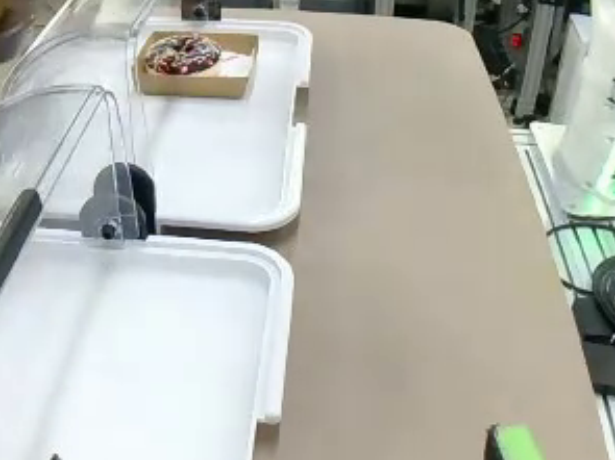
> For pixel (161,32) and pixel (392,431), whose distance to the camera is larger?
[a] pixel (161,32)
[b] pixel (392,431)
[a] pixel (161,32)
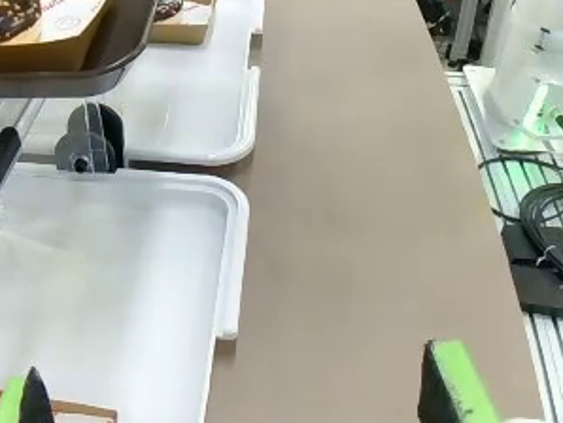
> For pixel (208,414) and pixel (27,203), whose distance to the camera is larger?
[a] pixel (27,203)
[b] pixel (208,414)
[a] pixel (27,203)
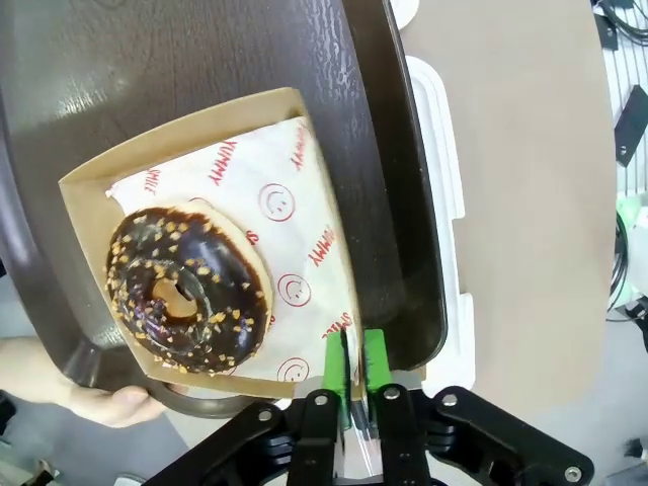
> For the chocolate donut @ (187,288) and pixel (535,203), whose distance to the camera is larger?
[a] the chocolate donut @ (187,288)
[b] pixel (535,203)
[b] pixel (535,203)
